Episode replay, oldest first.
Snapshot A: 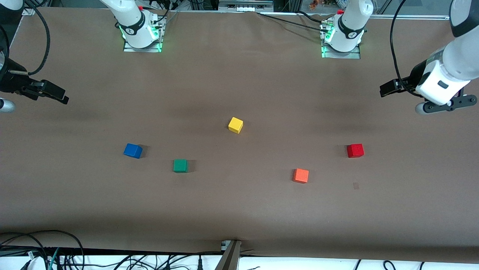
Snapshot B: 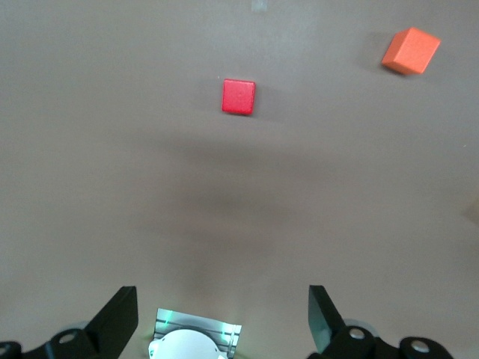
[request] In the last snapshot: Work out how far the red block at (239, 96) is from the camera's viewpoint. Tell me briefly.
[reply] Measured from the camera, the red block at (239, 96) is 45.4 centimetres away.
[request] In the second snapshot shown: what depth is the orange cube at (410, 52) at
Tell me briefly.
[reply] The orange cube at (410, 52) is at a depth of 42.1 centimetres.
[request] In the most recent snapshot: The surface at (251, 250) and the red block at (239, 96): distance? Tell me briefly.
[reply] The distance of the surface at (251, 250) from the red block at (239, 96) is about 30.9 centimetres.
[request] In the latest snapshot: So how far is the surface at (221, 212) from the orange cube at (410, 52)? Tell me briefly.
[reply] The surface at (221, 212) and the orange cube at (410, 52) are 41.1 centimetres apart.
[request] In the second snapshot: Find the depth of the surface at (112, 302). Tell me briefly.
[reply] The camera sees the surface at (112, 302) at a depth of 13.0 centimetres.
